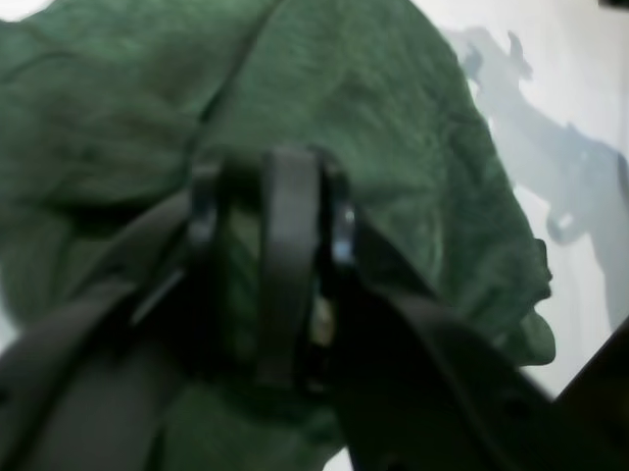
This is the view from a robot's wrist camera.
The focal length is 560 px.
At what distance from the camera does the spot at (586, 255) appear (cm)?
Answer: That's 34.8 cm.
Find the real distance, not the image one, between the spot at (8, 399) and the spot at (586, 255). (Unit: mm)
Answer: Best guess: 350 mm.
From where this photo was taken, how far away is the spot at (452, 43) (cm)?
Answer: Close to 32.5 cm.
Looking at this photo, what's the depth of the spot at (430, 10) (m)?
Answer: Depth: 0.319 m.
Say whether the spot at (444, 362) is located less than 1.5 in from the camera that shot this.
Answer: No
